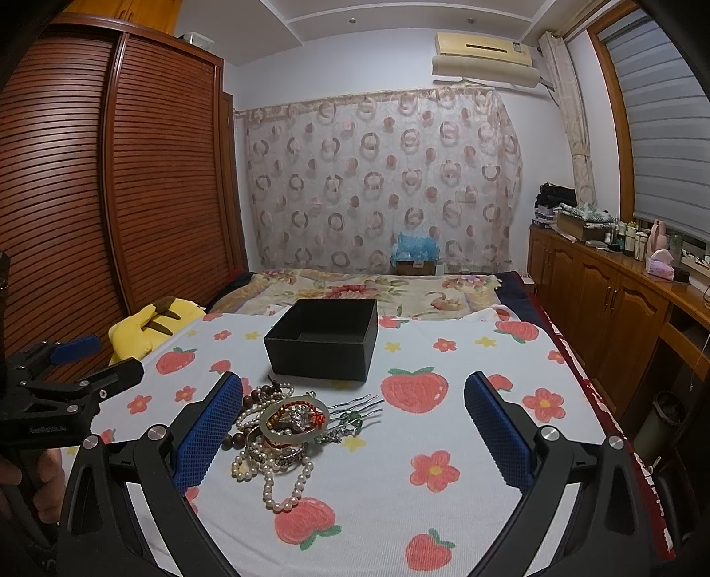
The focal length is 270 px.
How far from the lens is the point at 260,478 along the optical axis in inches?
7.93

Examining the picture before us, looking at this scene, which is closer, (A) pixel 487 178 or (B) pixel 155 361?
(B) pixel 155 361

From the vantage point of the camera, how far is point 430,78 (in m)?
1.60

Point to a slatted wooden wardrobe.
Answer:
(111, 199)

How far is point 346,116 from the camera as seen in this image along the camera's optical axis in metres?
1.85

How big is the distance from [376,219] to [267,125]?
129.1 centimetres

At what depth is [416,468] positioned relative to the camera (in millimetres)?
206

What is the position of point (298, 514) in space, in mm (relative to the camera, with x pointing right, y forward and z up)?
(-45, 168, -175)

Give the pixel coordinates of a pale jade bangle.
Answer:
(295, 420)

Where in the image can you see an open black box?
[326,340]

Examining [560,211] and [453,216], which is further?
[453,216]

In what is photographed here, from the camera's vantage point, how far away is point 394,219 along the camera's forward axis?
6.982ft

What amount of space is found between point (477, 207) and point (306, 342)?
2.06 m

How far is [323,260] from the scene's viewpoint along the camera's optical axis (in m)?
2.36

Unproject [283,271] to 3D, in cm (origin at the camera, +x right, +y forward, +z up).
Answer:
(-41.9, 159.3, 16.8)

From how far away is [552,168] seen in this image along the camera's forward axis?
5.334 feet

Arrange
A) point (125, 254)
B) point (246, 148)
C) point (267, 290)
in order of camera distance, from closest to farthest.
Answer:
point (125, 254) < point (267, 290) < point (246, 148)

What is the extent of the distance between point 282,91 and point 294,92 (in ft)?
0.39

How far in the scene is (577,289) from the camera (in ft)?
4.03

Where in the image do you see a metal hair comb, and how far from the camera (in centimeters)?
[355,406], 28.8 centimeters

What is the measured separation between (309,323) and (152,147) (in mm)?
1042
